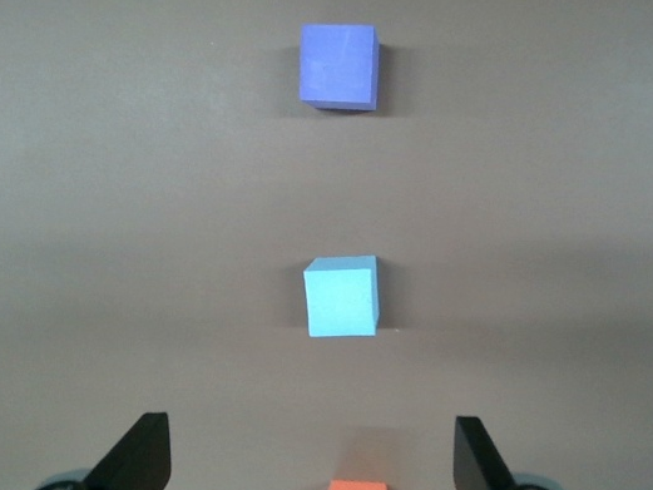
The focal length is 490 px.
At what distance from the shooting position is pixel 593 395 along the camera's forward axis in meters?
0.463

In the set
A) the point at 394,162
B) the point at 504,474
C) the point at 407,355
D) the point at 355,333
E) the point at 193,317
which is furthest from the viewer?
the point at 193,317

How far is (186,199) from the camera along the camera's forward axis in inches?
19.65

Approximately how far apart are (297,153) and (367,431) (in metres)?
0.298

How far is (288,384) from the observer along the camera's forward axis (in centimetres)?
51.6

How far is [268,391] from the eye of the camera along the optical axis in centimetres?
52.1

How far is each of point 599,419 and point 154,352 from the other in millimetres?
468

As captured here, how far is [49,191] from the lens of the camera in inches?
20.58

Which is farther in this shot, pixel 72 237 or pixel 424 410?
pixel 72 237

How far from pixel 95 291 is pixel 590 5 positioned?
1.829 ft

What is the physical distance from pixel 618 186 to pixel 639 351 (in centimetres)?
16.2

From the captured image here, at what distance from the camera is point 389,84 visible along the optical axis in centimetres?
44.7

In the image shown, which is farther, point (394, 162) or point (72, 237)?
point (72, 237)

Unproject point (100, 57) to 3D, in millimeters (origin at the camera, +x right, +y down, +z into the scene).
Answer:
(-223, -186, 489)

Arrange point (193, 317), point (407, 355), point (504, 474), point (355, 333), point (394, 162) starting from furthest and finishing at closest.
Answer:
point (193, 317) > point (407, 355) > point (394, 162) > point (355, 333) > point (504, 474)

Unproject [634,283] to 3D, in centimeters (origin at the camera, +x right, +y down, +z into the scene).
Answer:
(29.0, 3.7, 43.9)

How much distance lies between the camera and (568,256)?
0.445m

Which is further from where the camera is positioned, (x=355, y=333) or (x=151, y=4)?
(x=151, y=4)

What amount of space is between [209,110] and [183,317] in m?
0.216

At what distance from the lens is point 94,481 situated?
0.116m

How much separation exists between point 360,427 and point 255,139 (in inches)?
12.46

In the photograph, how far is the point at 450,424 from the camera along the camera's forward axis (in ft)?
1.618

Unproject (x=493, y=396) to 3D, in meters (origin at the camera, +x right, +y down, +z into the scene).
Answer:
(0.169, 0.154, 0.480)
